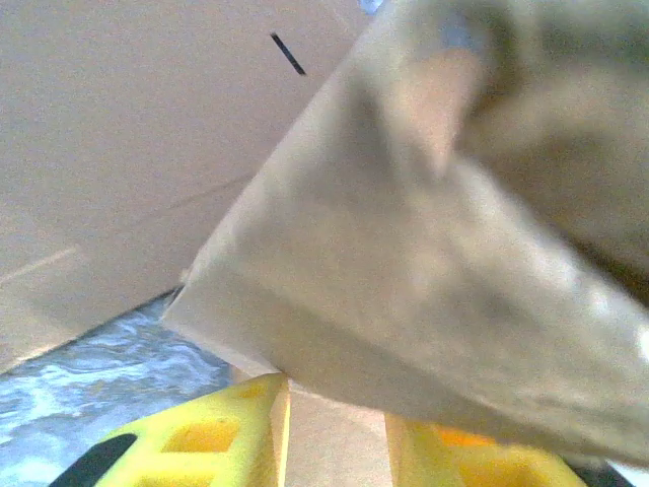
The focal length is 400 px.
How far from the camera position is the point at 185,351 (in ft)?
0.616

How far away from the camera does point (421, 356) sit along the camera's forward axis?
0.216 feet

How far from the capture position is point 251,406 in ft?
0.239

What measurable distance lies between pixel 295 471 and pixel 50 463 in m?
0.102

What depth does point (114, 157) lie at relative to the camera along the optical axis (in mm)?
214

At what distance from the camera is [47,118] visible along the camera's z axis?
0.220 meters

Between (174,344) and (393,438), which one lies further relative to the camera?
(174,344)

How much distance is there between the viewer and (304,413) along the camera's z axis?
185mm

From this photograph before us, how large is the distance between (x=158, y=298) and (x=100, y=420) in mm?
57

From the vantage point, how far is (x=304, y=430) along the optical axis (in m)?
0.182

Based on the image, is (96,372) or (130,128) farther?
(130,128)

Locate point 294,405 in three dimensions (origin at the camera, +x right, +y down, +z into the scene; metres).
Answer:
(-0.016, 0.075, 0.186)

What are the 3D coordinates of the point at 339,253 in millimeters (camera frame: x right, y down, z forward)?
(2, 2, 68)

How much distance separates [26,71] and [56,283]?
0.446ft

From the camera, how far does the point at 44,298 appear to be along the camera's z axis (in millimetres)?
186

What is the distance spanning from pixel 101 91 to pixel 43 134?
40mm

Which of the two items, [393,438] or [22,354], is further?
[22,354]

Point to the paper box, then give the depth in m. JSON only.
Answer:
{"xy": [406, 274], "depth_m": 0.065}
